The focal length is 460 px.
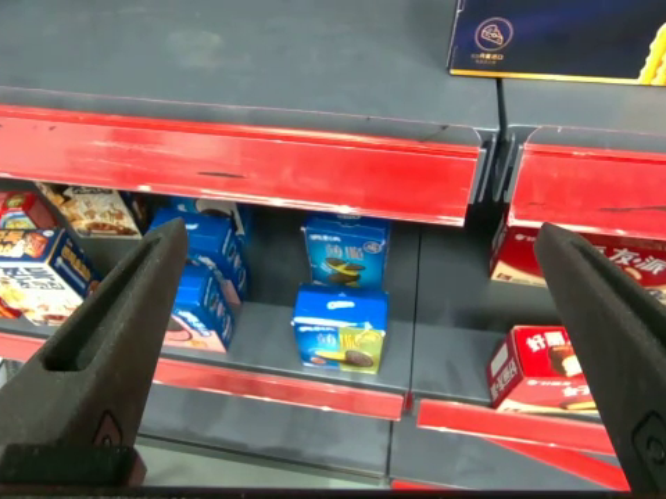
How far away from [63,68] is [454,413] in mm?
521

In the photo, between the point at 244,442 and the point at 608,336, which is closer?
the point at 608,336

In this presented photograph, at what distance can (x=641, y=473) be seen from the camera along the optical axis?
8.3 cm

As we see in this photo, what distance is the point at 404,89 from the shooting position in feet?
0.76

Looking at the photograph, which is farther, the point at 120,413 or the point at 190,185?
the point at 190,185

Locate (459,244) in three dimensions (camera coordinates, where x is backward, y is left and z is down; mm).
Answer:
(-657, -183, -7)

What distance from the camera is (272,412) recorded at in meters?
0.80

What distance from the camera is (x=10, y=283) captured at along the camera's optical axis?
0.51m

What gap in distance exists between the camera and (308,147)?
22.2 centimetres

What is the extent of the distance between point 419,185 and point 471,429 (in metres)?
0.45

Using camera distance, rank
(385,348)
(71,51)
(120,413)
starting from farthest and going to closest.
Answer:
(385,348), (71,51), (120,413)

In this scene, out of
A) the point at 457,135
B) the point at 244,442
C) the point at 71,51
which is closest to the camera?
the point at 457,135

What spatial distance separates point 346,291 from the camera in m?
0.48

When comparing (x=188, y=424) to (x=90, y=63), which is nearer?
(x=90, y=63)

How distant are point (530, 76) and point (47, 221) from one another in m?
0.64

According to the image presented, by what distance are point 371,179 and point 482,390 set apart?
41.5cm

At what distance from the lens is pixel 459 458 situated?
0.76 m

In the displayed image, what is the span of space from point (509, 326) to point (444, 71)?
0.44 metres

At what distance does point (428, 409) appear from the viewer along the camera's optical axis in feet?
1.83

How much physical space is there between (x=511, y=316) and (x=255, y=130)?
485 millimetres

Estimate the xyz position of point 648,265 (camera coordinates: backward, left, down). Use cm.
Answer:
(-51.1, -35.6, 1.8)

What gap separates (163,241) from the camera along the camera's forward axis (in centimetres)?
10.9

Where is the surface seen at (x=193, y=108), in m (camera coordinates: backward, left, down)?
(-0.230, 0.071, -0.071)
